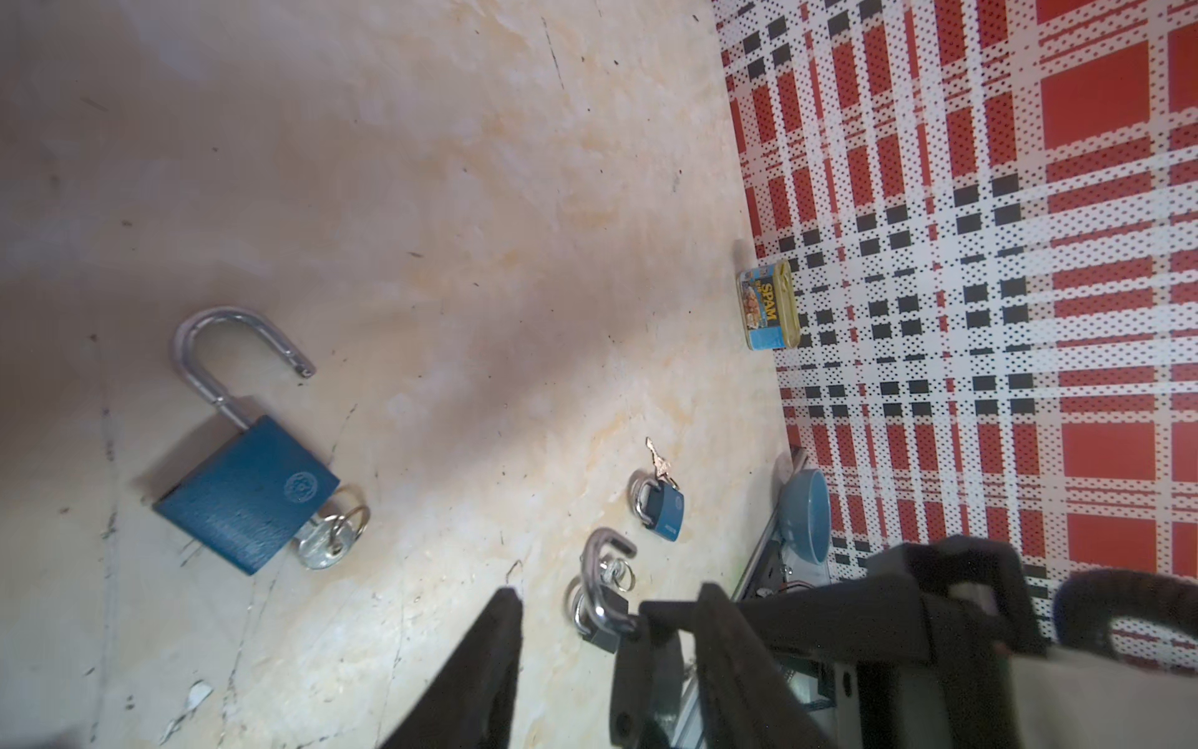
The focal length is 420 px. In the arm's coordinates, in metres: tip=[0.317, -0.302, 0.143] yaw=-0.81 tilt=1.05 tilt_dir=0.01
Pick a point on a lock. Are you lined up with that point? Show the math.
Lock: at (243, 503)
Where the gripper would land if it went straight down: (361, 548)
Gap right in the picture ~ -0.044 m
Gap up in the picture ~ 0.020 m
Picture right, in the arm's axes = (cos(yaw), sin(yaw)) = (cos(-0.81), sin(-0.81)) = (0.689, -0.724)
Picture up, in the arm's axes = (-sin(yaw), cos(yaw)) = (0.724, 0.689)
Move = gap right * picture right + gap up * picture up = -0.044 * (0.689, -0.724) + 0.020 * (0.724, 0.689) = (-0.016, 0.046) m
New position = tip + move = (0.317, -0.302) + (-0.016, 0.046) = (0.301, -0.256) m
Distance to move = sqrt((-0.016)**2 + 0.046**2) = 0.049 m
Lined up (within 0.02 m)? 0.049 >= 0.02, so no
